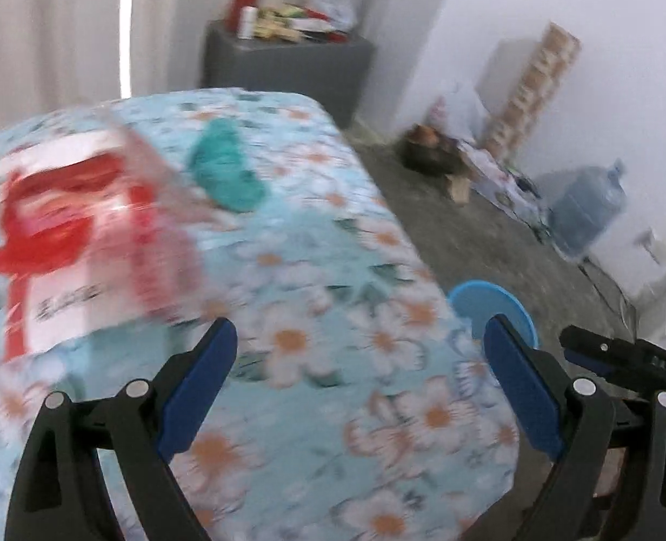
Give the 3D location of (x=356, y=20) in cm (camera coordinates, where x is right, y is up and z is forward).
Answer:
(8.2, 110.9, 117.6)

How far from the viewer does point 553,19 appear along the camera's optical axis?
92.2cm

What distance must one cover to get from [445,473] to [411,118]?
1.419 meters

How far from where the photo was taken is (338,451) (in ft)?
0.690

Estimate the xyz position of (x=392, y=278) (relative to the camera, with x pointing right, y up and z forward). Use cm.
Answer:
(5.7, -0.8, 32.1)

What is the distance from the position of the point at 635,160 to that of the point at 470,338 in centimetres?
143.0

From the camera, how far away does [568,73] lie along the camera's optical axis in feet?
3.288

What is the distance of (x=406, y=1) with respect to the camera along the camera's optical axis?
95.5cm

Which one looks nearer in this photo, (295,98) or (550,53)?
(295,98)

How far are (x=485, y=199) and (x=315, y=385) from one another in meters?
1.321

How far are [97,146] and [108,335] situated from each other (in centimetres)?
13.9

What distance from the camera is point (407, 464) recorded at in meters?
0.215

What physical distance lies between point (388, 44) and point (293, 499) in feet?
4.750

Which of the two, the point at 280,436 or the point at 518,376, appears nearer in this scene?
the point at 518,376

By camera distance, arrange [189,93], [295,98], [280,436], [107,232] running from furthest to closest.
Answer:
1. [295,98]
2. [189,93]
3. [107,232]
4. [280,436]

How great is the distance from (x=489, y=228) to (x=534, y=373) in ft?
4.148

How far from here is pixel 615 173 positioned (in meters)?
0.953

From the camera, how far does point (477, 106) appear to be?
1.301 meters

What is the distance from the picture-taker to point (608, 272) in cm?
124.4

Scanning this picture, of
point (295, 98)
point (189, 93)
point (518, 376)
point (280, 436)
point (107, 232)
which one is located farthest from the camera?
point (295, 98)

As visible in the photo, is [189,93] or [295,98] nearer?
[189,93]

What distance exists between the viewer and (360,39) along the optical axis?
3.393 feet

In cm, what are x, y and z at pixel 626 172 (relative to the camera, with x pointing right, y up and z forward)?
(129.1, 39.4, 98.9)
